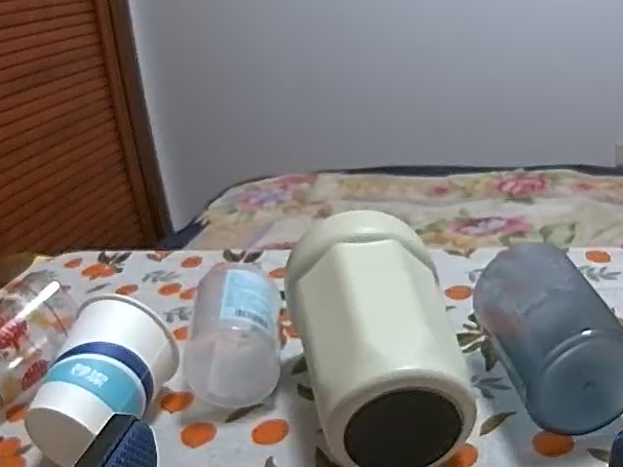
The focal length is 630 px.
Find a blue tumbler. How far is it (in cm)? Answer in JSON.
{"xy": [567, 350], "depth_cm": 27.7}
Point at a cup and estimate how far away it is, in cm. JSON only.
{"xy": [117, 355], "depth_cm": 31.3}
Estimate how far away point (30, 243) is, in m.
1.05
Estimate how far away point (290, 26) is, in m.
2.21
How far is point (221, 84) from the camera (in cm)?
235.0
